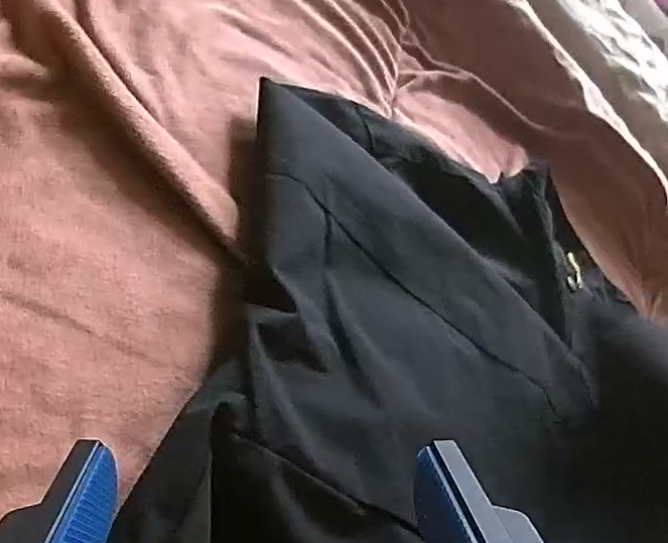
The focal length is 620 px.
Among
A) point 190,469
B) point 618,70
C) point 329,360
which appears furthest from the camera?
point 618,70

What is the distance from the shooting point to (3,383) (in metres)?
0.17

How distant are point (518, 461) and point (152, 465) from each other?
0.671ft

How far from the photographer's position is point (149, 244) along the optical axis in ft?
0.80

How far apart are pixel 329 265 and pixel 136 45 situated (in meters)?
0.16

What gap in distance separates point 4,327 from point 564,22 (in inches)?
32.03

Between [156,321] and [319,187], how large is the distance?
0.11m

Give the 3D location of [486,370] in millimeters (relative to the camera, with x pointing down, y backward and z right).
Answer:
(53, -326, 83)

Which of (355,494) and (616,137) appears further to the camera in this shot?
(616,137)

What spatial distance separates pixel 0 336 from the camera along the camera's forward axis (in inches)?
7.17

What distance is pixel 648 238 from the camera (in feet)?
2.19

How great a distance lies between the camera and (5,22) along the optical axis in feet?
0.79

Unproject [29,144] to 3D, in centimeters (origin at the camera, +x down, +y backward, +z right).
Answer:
(-5.3, -22.5, -12.2)

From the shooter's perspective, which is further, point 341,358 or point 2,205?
point 341,358

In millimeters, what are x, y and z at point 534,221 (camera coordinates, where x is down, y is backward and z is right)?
(-37, -433, 147)

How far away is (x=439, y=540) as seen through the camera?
9.9 cm

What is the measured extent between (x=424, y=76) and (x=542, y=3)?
0.39 meters

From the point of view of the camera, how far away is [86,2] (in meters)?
0.29

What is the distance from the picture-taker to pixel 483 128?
0.54 meters

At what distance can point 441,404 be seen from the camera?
0.936 ft

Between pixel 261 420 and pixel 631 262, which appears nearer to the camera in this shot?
pixel 261 420

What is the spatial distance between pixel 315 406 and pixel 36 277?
0.11 m

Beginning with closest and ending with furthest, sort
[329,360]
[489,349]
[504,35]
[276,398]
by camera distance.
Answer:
[276,398]
[329,360]
[489,349]
[504,35]
